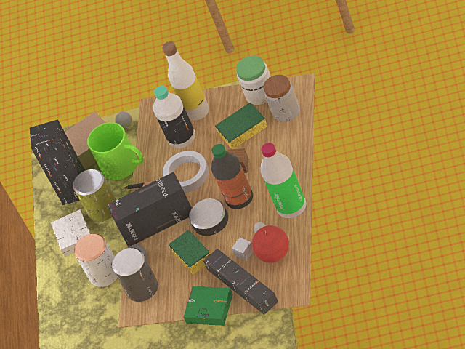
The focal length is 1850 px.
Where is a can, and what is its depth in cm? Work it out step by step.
Position in the image: (208, 217)
Edges: (192, 224), (225, 209)
Size in the image = sqrt((225 - 192)**2 + (224 - 209)**2) = 36 px
True size ~ 8.3 cm
Distance from the camera = focal length * true size / size in the image = 1850 * 8.3 / 36 = 426.5 cm
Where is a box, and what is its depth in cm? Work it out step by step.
Position in the image: (150, 209)
Edges: (117, 226), (184, 192)
Size in the image = sqrt((184 - 117)**2 + (226 - 192)**2) = 75 px
True size ~ 16.6 cm
Distance from the camera = focal length * true size / size in the image = 1850 * 16.6 / 75 = 409.5 cm
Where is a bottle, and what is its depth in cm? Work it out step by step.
Position in the image: (173, 118)
Edges: (158, 122), (185, 110)
Size in the image = sqrt((185 - 158)**2 + (122 - 110)**2) = 30 px
True size ~ 6.7 cm
Distance from the camera = focal length * true size / size in the image = 1850 * 6.7 / 30 = 413.2 cm
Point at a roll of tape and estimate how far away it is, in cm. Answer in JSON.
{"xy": [185, 158], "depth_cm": 428.2}
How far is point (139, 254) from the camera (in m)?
4.016
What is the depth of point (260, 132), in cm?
428.7
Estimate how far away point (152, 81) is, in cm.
573.0
